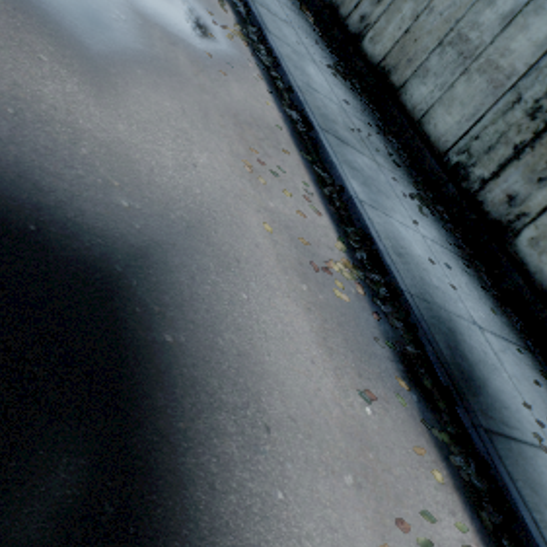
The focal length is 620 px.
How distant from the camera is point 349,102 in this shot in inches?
510

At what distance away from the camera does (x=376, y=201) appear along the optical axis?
9257 millimetres

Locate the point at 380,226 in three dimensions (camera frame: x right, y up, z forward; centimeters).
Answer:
(140, 61, 854)

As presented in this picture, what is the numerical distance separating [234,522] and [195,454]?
46cm

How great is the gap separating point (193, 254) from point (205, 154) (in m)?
2.01

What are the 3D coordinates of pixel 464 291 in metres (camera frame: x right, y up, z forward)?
(2.63, -0.27, 8.94)

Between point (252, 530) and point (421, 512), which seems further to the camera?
point (421, 512)

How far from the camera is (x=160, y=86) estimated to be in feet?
24.8

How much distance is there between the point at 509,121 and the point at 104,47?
701cm

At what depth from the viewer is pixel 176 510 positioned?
3.34 meters

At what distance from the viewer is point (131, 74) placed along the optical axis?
7.22 metres

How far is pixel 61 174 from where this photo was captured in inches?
193

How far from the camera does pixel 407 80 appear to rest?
13434mm

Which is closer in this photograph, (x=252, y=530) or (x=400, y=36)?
(x=252, y=530)

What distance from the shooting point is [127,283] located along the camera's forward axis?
14.7 ft

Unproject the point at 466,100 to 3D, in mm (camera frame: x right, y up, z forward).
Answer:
(3495, 3158, 11953)

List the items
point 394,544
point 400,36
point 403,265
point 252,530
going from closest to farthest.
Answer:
point 252,530
point 394,544
point 403,265
point 400,36

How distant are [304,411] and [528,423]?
344 cm

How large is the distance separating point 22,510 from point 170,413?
47.4 inches

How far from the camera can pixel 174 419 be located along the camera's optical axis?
3.82 m

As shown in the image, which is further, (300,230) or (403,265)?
(403,265)

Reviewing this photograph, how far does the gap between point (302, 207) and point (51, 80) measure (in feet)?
10.7

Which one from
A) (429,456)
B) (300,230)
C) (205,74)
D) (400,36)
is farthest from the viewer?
(400,36)
